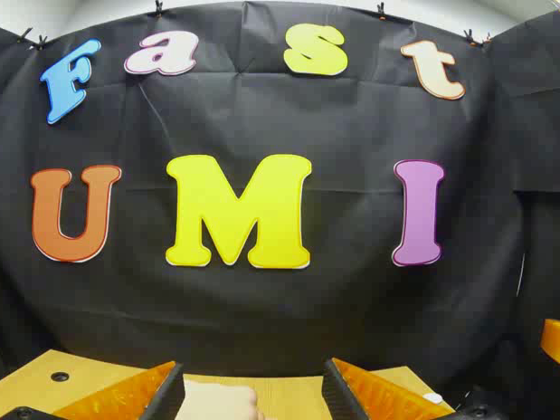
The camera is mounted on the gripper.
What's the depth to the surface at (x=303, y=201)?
26.5 in
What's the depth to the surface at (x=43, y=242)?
23.7 in
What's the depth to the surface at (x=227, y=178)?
26.3 in
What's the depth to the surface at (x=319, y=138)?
27.5 in
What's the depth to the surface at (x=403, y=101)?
29.3 in
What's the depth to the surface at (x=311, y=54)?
28.7 in
